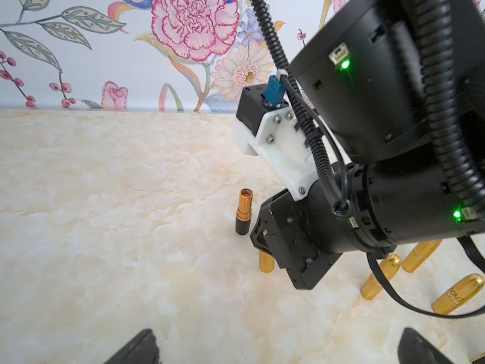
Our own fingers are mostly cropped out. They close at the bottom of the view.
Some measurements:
How far forward along the approach axis does the tall glittery gold cylinder at 371,288 sit relative to the gripper's fingertips in cm? Roughly is fine. Number only.
16
Tell me which way, left or right, the TCP should go for the tall glittery gold cylinder at 371,288.
right
